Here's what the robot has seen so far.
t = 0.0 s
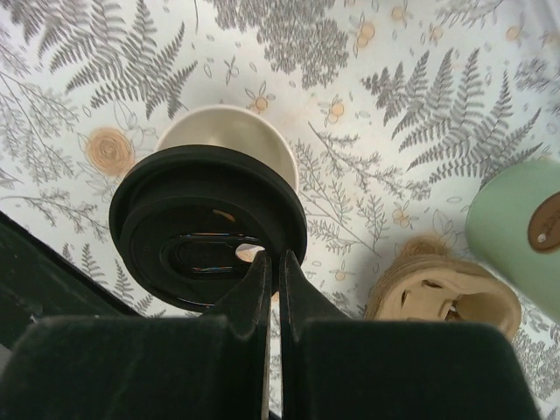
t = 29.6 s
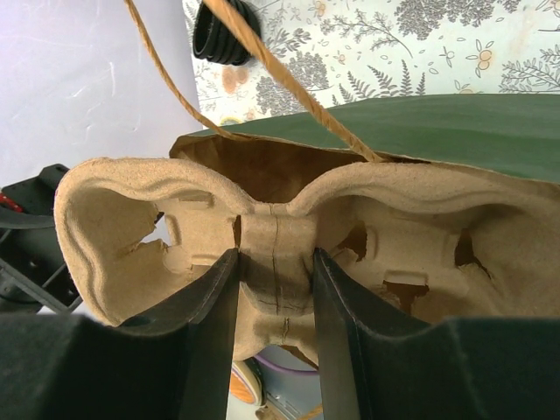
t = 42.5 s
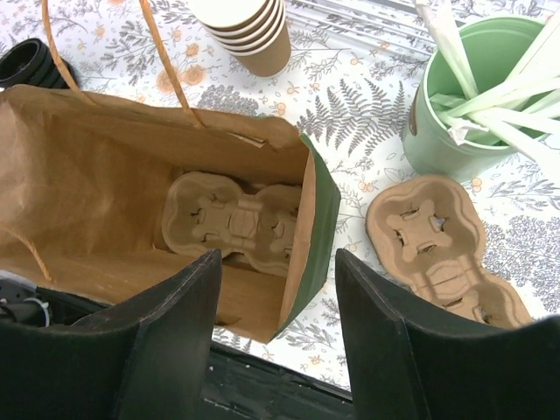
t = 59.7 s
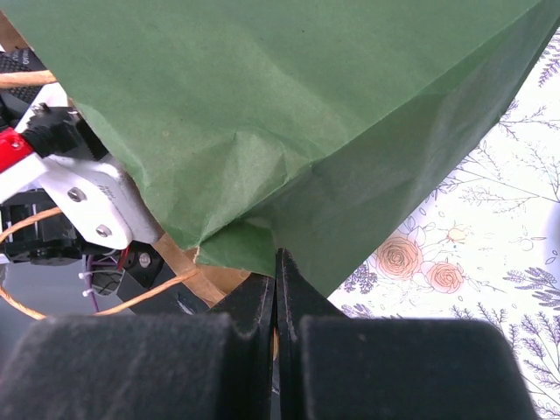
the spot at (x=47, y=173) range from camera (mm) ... 125
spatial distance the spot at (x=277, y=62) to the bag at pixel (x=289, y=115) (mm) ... 22
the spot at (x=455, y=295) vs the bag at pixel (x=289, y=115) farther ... spot at (x=455, y=295)
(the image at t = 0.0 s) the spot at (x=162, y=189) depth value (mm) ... 133
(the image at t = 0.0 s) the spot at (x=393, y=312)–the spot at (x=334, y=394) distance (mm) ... 254
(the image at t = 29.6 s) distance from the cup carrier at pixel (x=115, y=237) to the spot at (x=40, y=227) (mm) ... 88
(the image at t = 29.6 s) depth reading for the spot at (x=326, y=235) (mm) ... 150
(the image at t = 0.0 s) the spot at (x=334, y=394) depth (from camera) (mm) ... 29
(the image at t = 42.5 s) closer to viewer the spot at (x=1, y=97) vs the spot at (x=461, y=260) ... spot at (x=1, y=97)
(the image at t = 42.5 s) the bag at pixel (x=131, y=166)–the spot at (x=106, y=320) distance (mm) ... 313
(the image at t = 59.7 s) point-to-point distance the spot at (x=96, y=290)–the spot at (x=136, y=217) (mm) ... 455
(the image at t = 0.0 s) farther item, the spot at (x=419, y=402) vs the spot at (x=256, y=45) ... spot at (x=256, y=45)
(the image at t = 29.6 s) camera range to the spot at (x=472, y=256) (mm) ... 152
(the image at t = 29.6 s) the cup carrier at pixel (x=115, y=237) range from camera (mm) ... 173
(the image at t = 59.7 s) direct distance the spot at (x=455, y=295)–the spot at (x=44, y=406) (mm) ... 312
